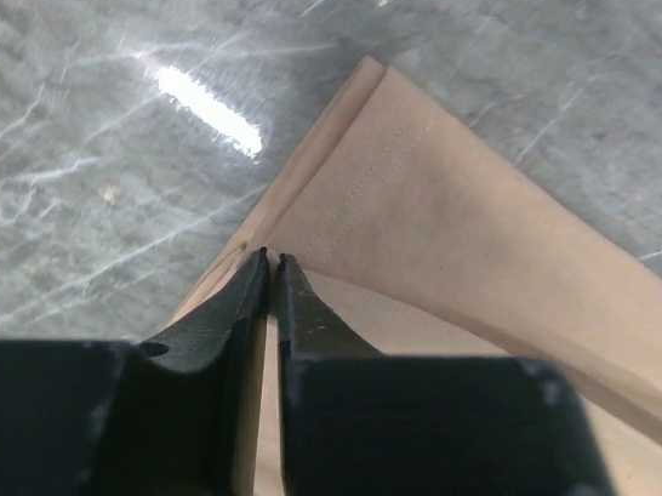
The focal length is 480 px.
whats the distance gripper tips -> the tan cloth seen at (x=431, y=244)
7.3cm
